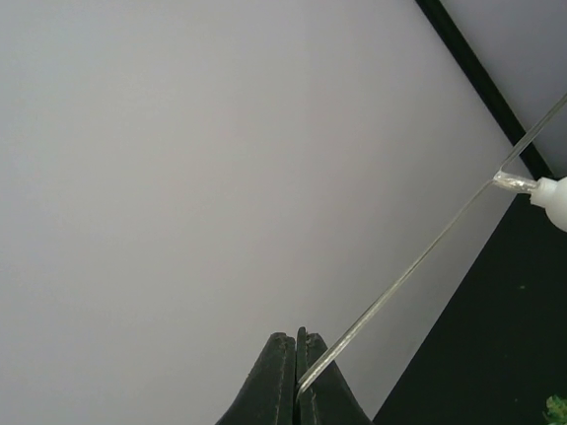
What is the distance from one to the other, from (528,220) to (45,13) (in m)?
0.972

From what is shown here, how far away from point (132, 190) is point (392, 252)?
1.638ft

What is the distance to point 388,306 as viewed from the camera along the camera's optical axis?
766mm

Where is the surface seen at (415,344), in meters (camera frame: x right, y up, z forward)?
(0.274, -0.274, 0.786)

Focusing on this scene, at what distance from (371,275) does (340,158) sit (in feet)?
0.776

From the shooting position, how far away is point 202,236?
0.631 meters

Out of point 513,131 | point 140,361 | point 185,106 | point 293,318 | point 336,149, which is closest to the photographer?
point 140,361

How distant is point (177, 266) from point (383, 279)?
0.399 metres

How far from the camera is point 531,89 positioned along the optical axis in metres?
0.829

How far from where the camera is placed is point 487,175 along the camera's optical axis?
0.892m

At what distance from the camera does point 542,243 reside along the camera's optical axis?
2.501 feet

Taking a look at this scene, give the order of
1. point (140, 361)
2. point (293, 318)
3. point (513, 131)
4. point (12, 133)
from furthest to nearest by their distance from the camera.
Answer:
point (513, 131), point (293, 318), point (140, 361), point (12, 133)

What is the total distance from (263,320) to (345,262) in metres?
0.190

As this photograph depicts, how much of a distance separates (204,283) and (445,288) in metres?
0.518

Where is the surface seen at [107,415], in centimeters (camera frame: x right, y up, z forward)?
(-25.8, -29.9, 56.8)

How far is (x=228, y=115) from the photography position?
657 millimetres

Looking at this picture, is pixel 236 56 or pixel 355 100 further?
pixel 355 100

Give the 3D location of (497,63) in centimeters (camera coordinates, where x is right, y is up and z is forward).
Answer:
(47.4, 33.0, 84.1)

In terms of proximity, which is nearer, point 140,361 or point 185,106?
point 140,361

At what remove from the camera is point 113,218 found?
1.907 feet

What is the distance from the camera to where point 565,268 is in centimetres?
68.1

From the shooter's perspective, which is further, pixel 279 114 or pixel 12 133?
pixel 279 114

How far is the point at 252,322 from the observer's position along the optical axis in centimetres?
65.8
